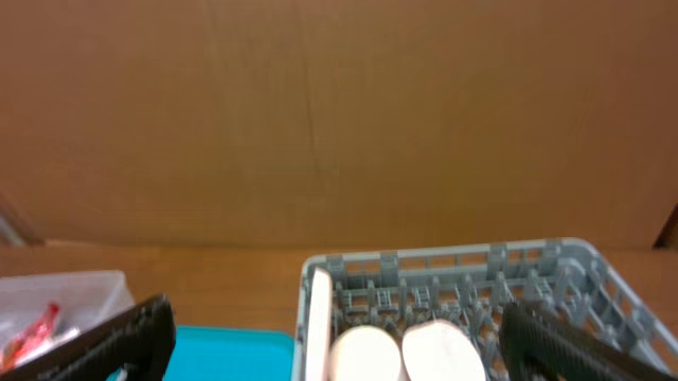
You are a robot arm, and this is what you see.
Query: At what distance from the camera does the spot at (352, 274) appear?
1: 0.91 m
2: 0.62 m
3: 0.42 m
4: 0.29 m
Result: 2: 0.62 m
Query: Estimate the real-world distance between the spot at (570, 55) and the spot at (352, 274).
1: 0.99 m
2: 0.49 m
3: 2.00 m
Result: 2: 0.49 m
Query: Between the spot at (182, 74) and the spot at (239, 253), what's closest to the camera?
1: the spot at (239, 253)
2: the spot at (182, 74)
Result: 2: the spot at (182, 74)
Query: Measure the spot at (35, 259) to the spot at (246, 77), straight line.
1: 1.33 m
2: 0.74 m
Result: 2: 0.74 m
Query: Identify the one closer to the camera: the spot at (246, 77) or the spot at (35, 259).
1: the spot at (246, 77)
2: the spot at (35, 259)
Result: 1: the spot at (246, 77)
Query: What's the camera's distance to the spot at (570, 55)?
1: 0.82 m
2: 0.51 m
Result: 2: 0.51 m
